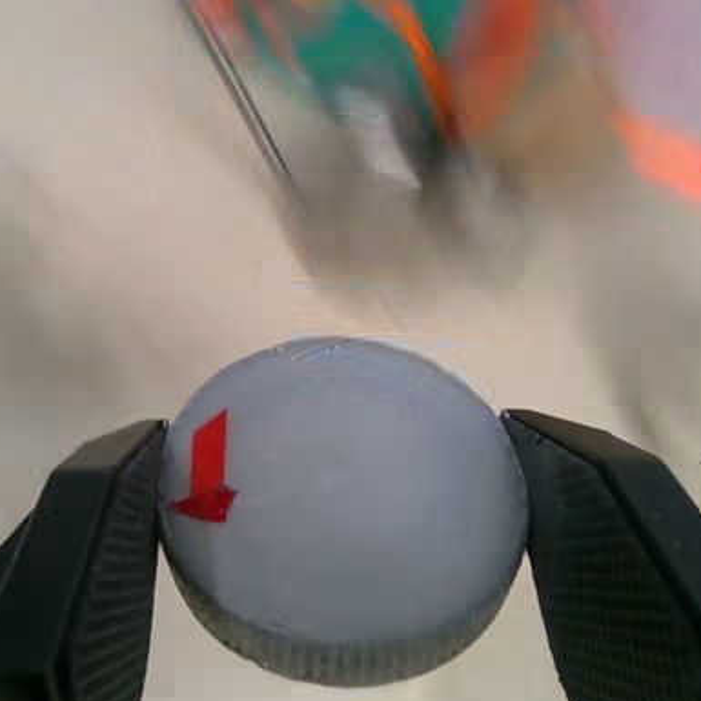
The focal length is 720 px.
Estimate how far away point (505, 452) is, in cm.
9.7
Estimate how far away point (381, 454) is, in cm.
8.8
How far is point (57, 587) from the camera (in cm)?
6.3
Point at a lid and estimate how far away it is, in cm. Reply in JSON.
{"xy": [339, 507], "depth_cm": 8.4}
